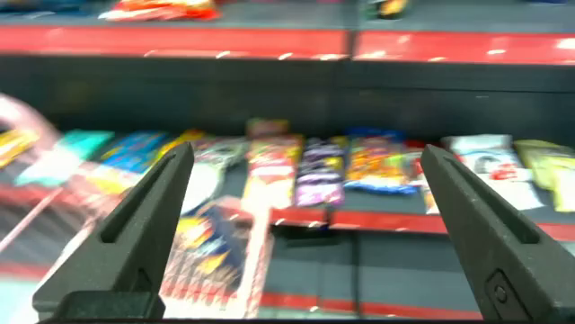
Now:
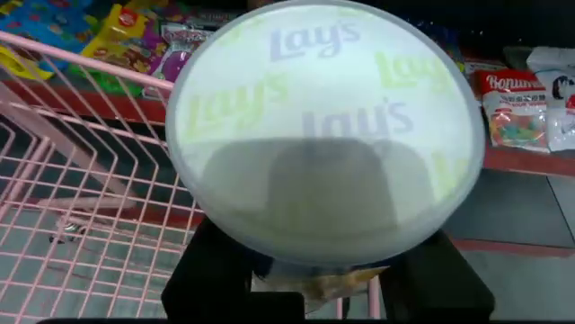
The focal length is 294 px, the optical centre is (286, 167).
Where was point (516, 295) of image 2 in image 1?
out of view
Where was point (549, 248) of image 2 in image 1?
out of view
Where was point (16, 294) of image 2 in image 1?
out of view
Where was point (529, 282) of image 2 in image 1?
out of view
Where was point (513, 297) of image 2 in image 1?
out of view
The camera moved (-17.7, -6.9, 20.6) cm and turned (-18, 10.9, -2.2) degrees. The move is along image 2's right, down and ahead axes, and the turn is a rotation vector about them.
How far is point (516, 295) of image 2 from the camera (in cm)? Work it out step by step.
In image 1: out of view, so can't triangulate
Estimated depth ≈ 97.9 cm
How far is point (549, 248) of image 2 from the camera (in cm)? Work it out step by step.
In image 1: out of view, so can't triangulate
Estimated depth ≈ 97.9 cm
